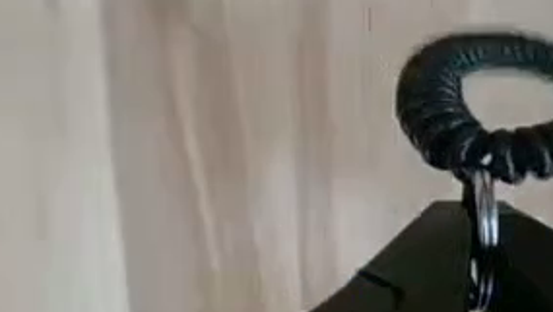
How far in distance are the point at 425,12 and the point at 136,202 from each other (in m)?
0.090

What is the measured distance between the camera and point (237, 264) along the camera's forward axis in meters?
0.177

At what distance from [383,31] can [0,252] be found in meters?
0.114

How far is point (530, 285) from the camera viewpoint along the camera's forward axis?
0.069 meters

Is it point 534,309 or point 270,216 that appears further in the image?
point 270,216

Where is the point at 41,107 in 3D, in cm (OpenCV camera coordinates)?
(-5.8, -1.3, 17.6)

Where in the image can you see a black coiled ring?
(517, 107)

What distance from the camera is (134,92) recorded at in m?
0.173

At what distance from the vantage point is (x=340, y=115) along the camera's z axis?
0.167m

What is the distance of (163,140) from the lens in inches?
6.84

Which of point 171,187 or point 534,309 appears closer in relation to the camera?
point 534,309

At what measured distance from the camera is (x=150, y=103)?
0.173 m

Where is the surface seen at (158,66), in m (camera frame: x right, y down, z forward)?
(-0.029, -0.023, 0.171)

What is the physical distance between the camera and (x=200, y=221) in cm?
17.6

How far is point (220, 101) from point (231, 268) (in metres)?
0.045

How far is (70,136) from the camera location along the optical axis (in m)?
0.177
